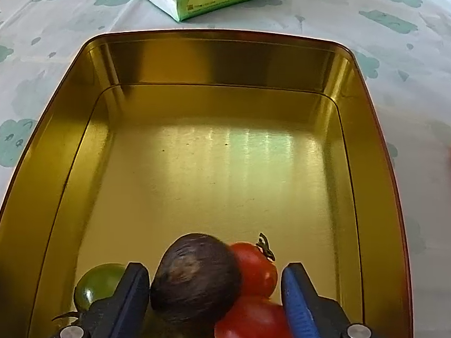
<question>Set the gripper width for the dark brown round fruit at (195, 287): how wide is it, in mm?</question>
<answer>Roughly 31 mm.</answer>
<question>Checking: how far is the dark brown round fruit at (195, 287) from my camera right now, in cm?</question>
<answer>Roughly 11.0 cm.</answer>
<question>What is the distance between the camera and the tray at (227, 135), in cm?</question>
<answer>Roughly 20.6 cm.</answer>
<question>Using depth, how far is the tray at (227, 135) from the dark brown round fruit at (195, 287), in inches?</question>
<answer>Roughly 4.7 in.</answer>
